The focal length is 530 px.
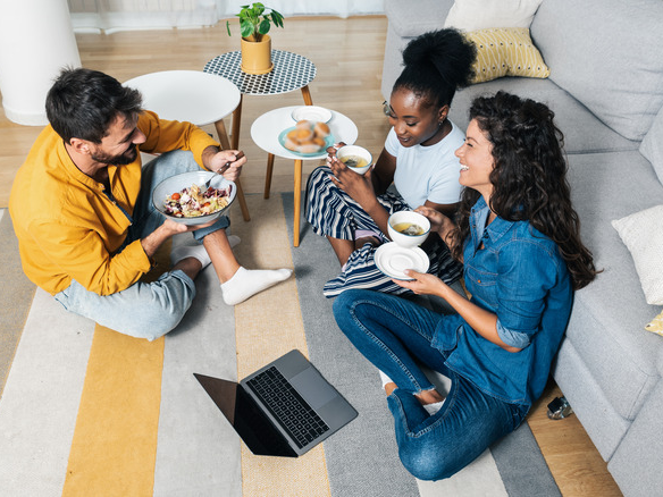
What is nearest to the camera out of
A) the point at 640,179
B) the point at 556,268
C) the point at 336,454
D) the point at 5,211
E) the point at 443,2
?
the point at 556,268

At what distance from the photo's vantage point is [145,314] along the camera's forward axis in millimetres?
1730

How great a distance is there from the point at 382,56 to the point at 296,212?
221cm

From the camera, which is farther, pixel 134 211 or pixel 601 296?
pixel 134 211

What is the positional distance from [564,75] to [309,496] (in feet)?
6.67

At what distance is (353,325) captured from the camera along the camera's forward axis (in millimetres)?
1653

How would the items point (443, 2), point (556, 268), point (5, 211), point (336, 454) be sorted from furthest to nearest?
point (443, 2) > point (5, 211) > point (336, 454) > point (556, 268)

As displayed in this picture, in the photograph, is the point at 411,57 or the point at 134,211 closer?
the point at 411,57

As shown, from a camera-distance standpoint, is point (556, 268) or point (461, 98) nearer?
point (556, 268)

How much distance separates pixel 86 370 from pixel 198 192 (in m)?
0.69

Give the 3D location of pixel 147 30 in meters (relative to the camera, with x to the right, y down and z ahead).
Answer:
(-1.44, -1.71, 4.13)

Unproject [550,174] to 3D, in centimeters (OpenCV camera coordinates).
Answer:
(51, -17, 127)

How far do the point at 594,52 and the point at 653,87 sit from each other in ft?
0.99

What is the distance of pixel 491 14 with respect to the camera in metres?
2.53

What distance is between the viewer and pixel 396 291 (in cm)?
183

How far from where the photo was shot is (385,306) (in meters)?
1.66

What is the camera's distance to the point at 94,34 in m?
4.01

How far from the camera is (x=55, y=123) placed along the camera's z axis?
1.46m

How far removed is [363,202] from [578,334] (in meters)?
0.74

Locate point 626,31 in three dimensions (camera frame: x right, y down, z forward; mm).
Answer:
(1148, -847, 2108)

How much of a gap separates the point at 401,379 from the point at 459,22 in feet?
5.86

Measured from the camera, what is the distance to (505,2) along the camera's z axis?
253 cm

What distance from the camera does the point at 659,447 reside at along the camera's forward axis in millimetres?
1284
